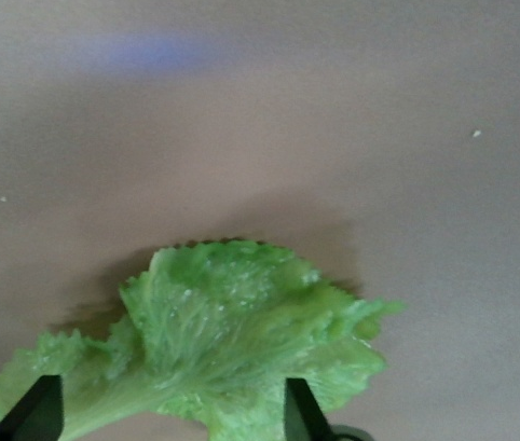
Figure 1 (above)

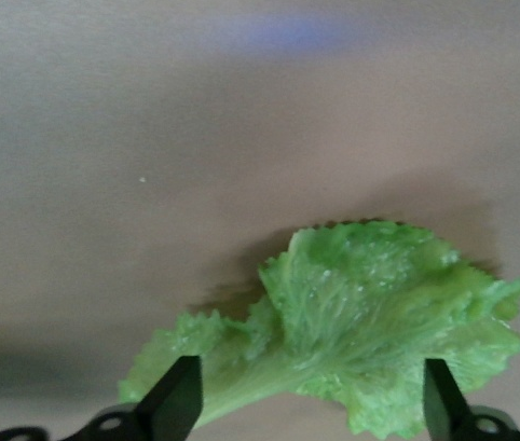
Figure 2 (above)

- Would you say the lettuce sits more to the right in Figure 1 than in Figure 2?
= no
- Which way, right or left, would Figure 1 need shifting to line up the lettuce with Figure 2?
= right
